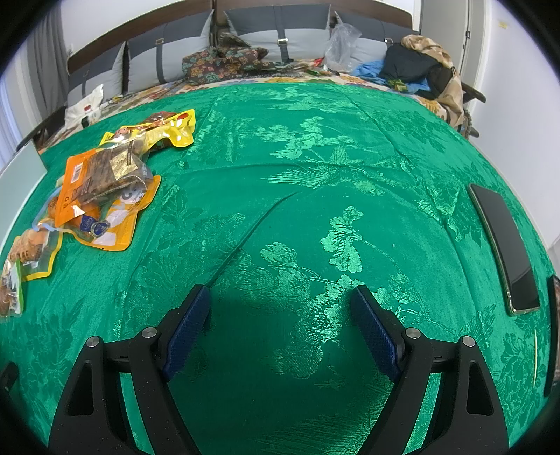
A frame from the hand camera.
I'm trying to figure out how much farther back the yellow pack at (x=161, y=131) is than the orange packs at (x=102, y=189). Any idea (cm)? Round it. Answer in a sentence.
The difference in camera distance, the yellow pack at (x=161, y=131) minus the orange packs at (x=102, y=189), is 6 cm.
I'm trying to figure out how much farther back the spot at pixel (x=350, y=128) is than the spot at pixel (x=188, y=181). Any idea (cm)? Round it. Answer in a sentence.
The difference in camera distance, the spot at pixel (x=350, y=128) minus the spot at pixel (x=188, y=181), is 7 cm.
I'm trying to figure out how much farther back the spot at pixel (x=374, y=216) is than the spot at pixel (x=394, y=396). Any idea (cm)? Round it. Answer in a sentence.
The difference in camera distance, the spot at pixel (x=374, y=216) minus the spot at pixel (x=394, y=396), is 12 cm.
